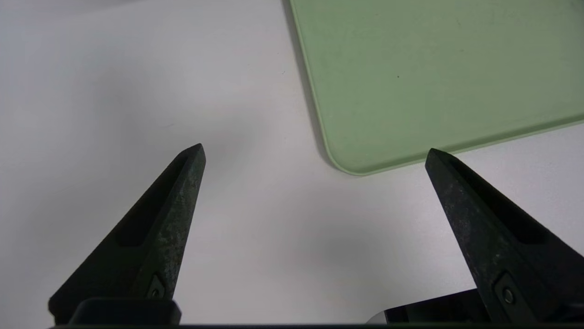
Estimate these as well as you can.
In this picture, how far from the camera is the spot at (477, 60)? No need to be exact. ~30 centimetres
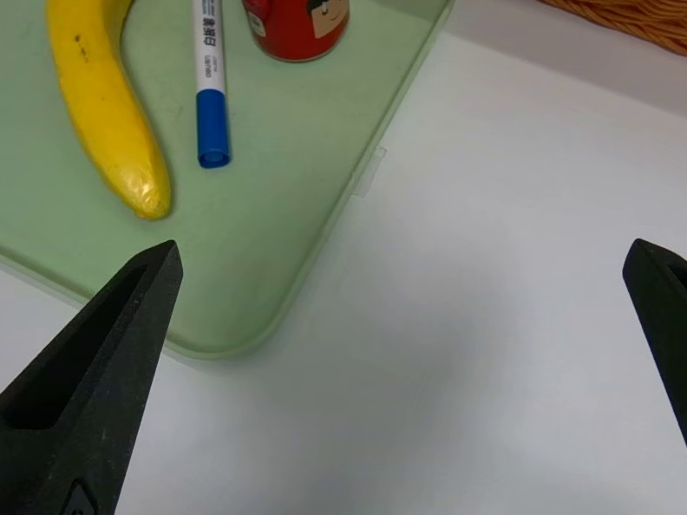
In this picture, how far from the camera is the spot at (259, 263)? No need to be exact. ~27 centimetres
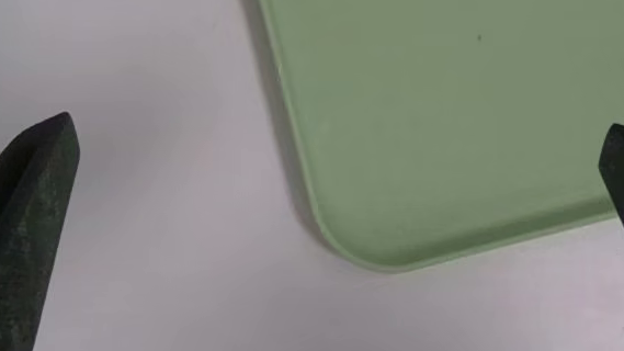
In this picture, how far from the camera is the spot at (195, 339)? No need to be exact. ~30 centimetres
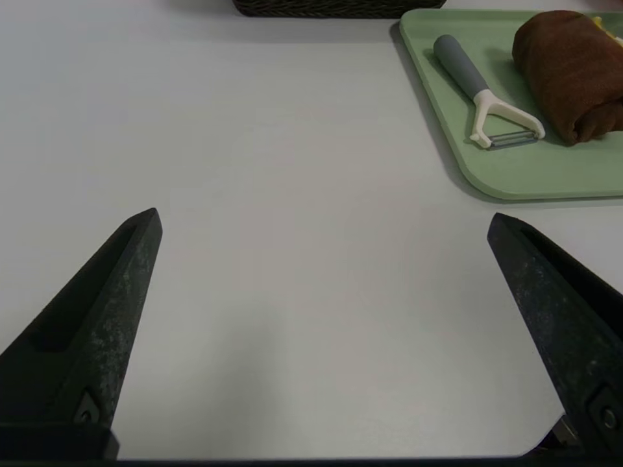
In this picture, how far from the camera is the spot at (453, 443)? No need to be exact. ~22 centimetres
